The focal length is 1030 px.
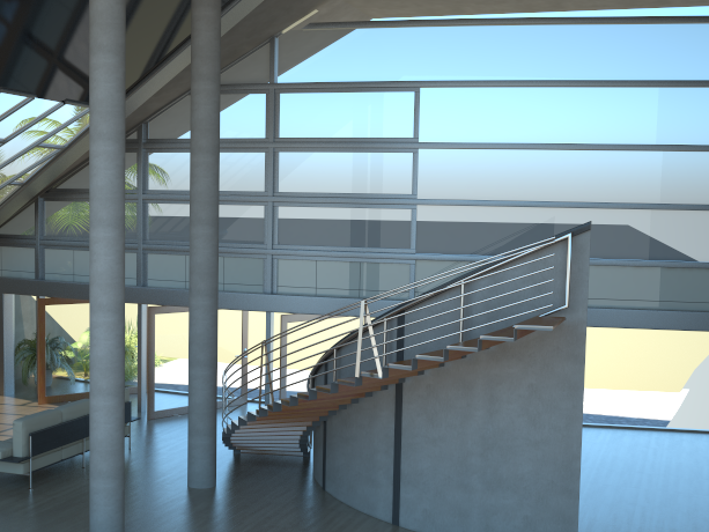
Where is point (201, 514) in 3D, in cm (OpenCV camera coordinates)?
(-185, 300, 1229)

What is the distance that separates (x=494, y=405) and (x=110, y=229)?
4.58m

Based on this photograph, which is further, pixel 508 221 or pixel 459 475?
pixel 508 221

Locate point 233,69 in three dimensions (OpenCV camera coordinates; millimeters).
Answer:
(-2046, -3297, 17369)

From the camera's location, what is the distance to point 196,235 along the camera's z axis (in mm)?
13251

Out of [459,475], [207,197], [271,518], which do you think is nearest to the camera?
[459,475]

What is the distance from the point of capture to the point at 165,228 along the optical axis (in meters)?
18.0

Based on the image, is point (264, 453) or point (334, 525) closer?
point (334, 525)

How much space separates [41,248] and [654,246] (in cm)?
1104

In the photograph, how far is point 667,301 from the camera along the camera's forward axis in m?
15.9

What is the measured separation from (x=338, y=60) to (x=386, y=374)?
25.3 ft

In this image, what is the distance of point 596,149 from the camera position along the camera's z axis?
52.3 feet

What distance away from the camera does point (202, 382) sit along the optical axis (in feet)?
43.8

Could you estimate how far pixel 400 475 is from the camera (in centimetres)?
1196

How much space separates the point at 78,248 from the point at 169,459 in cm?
556

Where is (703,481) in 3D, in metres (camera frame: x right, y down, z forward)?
(4.92, 3.04, 14.40)

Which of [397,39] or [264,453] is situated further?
[397,39]

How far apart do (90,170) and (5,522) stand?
425cm

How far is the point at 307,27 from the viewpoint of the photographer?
55.2 feet

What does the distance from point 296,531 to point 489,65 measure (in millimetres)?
8151

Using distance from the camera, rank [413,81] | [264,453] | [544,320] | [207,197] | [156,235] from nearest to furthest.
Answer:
[544,320], [207,197], [264,453], [413,81], [156,235]

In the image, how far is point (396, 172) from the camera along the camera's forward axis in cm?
1661

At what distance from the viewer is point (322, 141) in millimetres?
16900
